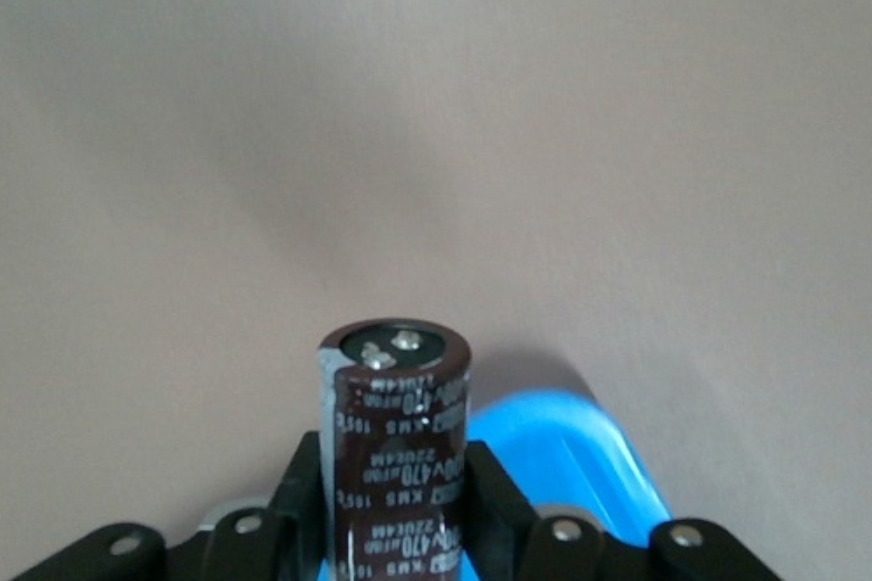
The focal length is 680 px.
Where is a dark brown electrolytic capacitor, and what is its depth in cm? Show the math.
Pixel: (398, 459)
Edge pixels: (323, 483), (463, 483)
Span in pixels = 463 - 323 = 140 px
Real span ≈ 2.7 cm
Distance = focal length * real span / span in pixels = 680 * 2.7 / 140 = 13.1 cm
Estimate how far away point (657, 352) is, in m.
0.294
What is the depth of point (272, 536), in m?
0.114
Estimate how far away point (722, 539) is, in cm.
10.8
